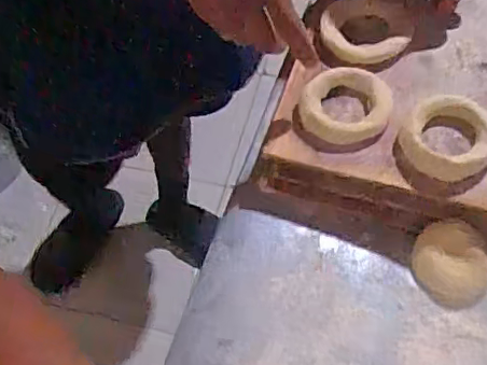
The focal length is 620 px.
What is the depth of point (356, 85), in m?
0.506
